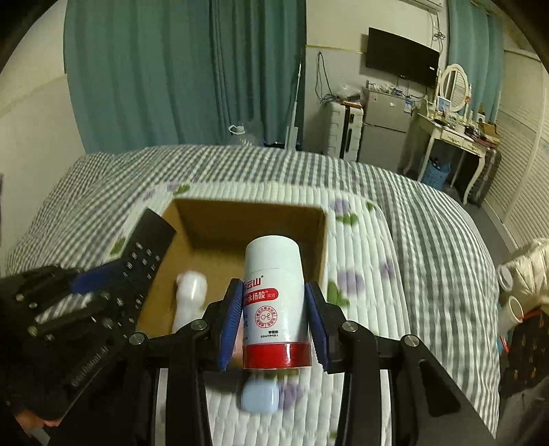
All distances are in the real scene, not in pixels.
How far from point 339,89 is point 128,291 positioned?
215.4 cm

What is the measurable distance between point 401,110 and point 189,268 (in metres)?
1.882

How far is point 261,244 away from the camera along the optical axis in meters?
0.124

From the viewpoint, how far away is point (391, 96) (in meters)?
1.265

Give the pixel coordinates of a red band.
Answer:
(277, 355)

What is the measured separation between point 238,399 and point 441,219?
491 millimetres

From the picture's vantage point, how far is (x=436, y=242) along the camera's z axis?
0.308m

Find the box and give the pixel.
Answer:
(319, 226)

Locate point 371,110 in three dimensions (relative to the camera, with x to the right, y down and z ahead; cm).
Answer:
(79.0, -96.6, 138.1)

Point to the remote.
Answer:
(144, 247)

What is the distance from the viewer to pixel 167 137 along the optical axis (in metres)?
1.318

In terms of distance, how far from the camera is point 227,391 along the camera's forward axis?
22.2 cm

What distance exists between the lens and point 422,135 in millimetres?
1471

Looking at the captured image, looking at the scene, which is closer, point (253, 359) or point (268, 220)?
point (253, 359)

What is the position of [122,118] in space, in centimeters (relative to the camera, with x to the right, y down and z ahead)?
(-91.1, -67.3, 89.5)

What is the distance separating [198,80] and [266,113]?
2.575ft

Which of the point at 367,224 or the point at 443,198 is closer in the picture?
the point at 367,224

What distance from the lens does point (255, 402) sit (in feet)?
0.641

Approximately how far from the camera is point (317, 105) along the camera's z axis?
1796 mm

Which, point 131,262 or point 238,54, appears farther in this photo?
point 238,54
